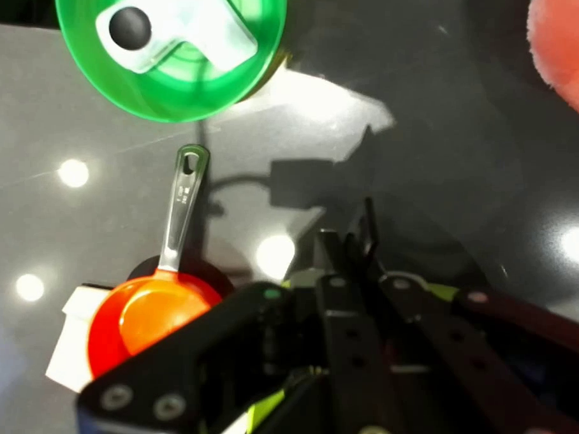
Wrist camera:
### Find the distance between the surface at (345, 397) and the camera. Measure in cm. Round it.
roughly 8 cm

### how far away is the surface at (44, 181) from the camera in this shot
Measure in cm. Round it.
roughly 32 cm

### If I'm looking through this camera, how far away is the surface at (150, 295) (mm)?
roughly 330 mm

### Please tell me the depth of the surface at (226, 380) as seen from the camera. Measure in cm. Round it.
roughly 10 cm

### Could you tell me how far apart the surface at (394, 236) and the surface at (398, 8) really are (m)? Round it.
roughly 0.14 m

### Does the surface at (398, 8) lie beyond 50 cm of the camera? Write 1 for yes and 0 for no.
0

